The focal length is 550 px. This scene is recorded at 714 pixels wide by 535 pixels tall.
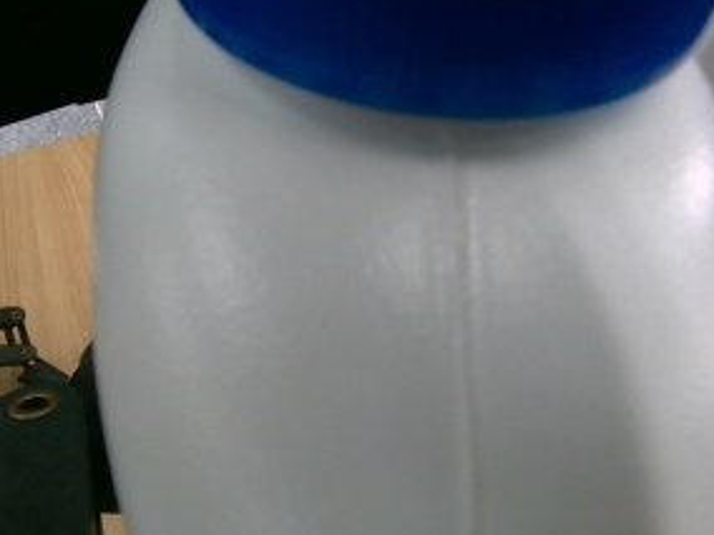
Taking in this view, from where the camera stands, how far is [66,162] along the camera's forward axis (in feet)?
1.471

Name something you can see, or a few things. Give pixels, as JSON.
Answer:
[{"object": "bottle", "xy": [426, 345]}]

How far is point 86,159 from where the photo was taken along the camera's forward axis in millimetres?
452

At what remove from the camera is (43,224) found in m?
0.402

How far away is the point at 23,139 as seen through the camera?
130.5 centimetres

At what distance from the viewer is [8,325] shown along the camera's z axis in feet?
0.936

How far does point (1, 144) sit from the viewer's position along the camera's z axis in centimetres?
128.5

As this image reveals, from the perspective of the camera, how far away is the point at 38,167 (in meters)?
0.442

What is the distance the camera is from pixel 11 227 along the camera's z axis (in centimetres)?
39.7
